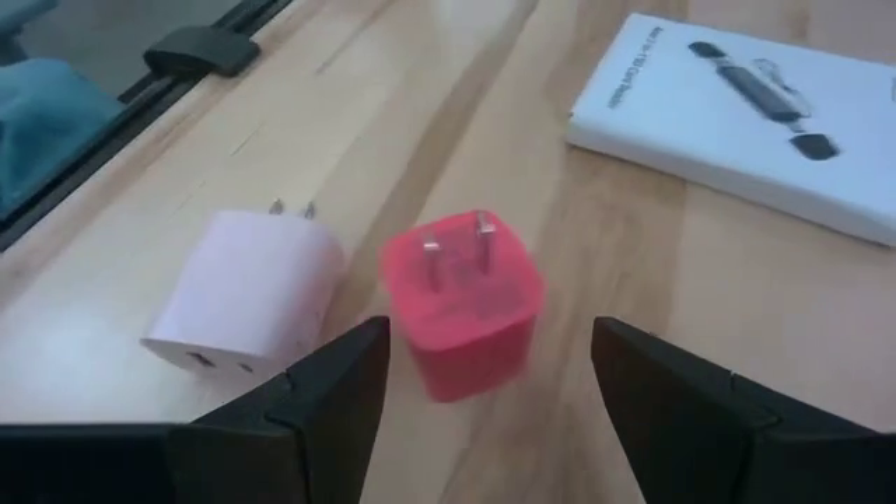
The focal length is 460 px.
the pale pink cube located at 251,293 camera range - 120 mm
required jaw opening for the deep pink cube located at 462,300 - 35 mm
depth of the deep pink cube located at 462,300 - 105 mm
